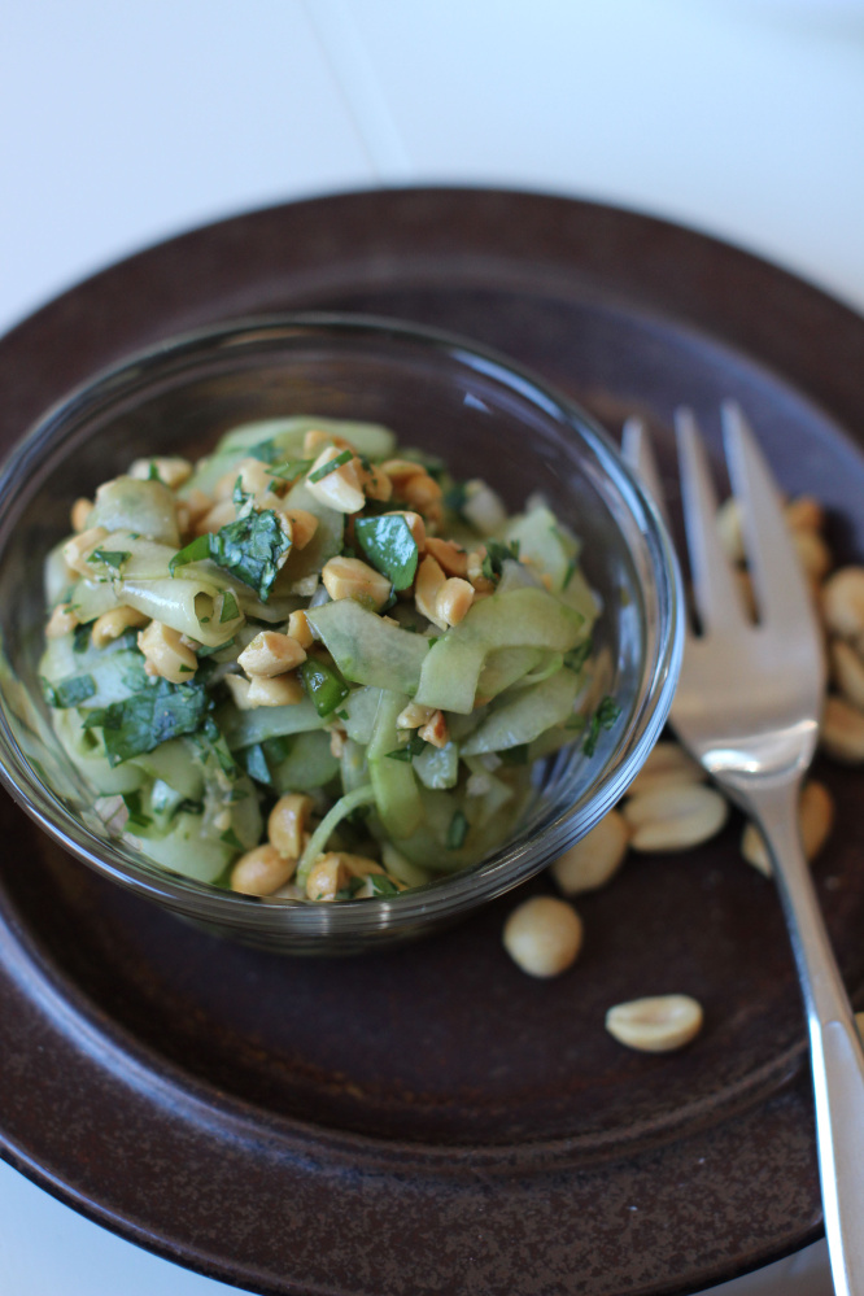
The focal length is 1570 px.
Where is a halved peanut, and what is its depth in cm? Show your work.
Location: (675, 817)
Edges: (631, 825), (728, 807)
Size in the image = sqrt((728 - 631)^2 + (825 - 807)^2) = 99 px
Real size ≈ 1.5 cm
Distance from the camera = focal length * real size / size in the image = 1570 * 1.5 / 99 = 23.8 cm
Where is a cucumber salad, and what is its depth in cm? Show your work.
Location: (313, 662)
Edges: (48, 646), (612, 701)
Size in the image = sqrt((612 - 48)^2 + (701 - 646)^2) = 567 px
Real size ≈ 7.5 cm
Distance from the camera = focal length * real size / size in the image = 1570 * 7.5 / 567 = 20.8 cm
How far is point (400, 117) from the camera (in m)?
0.31
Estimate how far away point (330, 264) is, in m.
0.27
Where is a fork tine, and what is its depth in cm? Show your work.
Location: (764, 531)
Edges: (728, 401), (798, 635)
Size in the image = sqrt((798 - 728)^2 + (635 - 401)^2) = 244 px
Real size ≈ 3.9 cm
Distance from the camera = focal length * real size / size in the image = 1570 * 3.9 / 244 = 25.1 cm
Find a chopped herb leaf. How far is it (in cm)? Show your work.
Location: (149, 718)
Edges: (86, 728), (209, 697)
Size in the image = sqrt((209 - 86)^2 + (728 - 697)^2) = 127 px
Real size ≈ 1.6 cm
Distance from the camera = focal length * real size / size in the image = 1570 * 1.6 / 127 = 19.8 cm
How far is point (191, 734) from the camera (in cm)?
20.4
